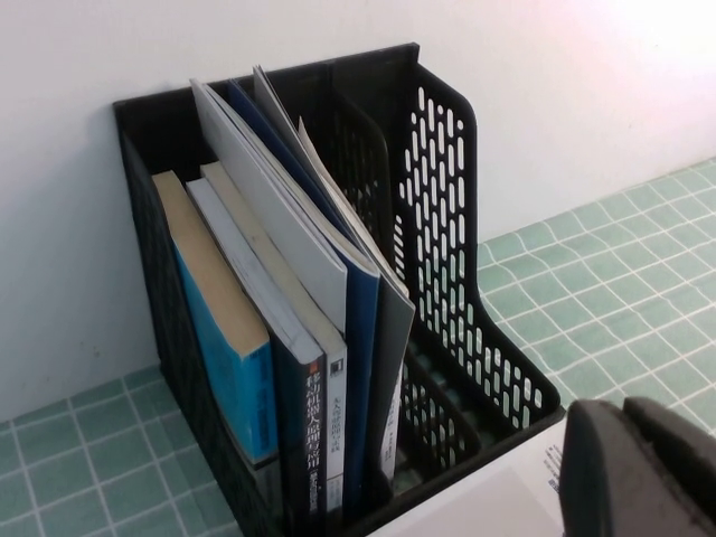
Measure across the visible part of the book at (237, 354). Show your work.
Actual size ≈ 16.3 cm
Edge pixels: (198, 214), (267, 460)
Size in pixels = √((267 - 198)² + (460 - 214)²) = 255 px
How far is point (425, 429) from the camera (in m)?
0.57
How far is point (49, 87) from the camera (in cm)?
42.9
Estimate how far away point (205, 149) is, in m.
0.49
